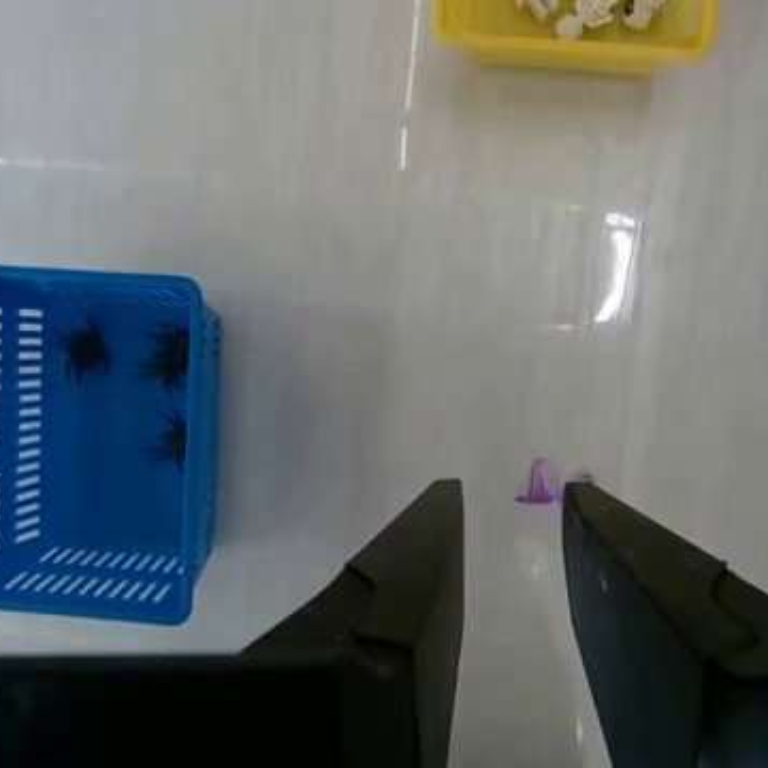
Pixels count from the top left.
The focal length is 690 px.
With sorted(objs, key=lambda o: -o.x), would the blue basket at (77,493) appear after or before a detection at the image's centre column? Answer: after
To extend this photo's scene beyond the black spider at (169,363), continuing away from the gripper, should I add canvas on the left or right edge? Answer: left
To drag the blue basket at (77,493) away from the centre of the photo, which way should it be pulled, right or left? Answer: left
Which half of the photo would a careless crop have to discard to lose the black spider, right or left? Answer: left
